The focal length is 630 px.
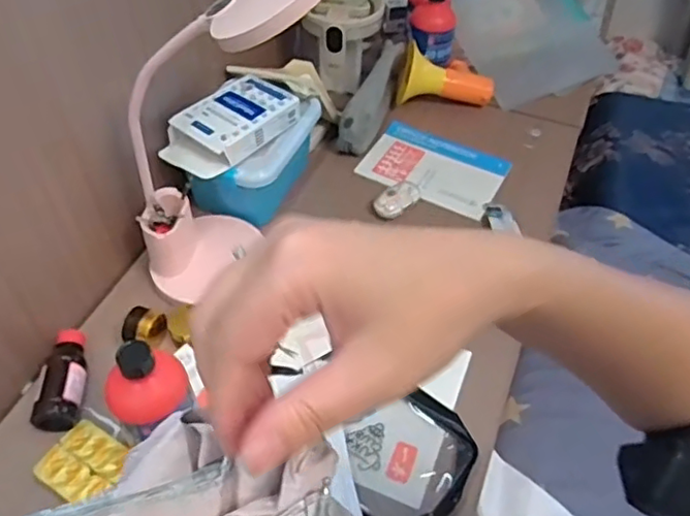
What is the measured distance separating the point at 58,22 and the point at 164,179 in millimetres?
241

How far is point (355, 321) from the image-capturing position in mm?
213

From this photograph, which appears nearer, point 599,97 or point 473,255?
point 473,255

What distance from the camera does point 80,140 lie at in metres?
0.660

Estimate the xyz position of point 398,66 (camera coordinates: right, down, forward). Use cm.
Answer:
(8.8, -31.6, 104.3)

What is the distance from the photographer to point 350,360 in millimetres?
215

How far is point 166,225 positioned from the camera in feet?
2.400

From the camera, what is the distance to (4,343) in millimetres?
637

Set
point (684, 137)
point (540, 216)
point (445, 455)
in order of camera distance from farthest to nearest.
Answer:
point (684, 137) → point (540, 216) → point (445, 455)

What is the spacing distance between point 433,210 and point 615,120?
62.9cm

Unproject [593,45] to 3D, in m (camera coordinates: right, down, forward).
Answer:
(0.451, -0.385, 1.150)

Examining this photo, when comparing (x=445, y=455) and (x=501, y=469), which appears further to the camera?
(x=501, y=469)

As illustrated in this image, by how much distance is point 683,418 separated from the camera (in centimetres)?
28.2

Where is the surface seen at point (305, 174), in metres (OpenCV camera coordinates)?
(-0.057, -0.118, 0.900)

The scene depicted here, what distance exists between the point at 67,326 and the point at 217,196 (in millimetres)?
244

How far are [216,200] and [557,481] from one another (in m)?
0.560

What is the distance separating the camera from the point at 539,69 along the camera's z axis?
3.781ft

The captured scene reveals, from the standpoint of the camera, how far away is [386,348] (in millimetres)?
216

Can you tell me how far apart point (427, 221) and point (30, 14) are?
51.5 cm

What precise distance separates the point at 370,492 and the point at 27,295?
1.323ft

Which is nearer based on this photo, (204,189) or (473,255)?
(473,255)

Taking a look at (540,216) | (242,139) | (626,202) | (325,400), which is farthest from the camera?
(626,202)

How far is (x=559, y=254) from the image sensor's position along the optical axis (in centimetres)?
24.8
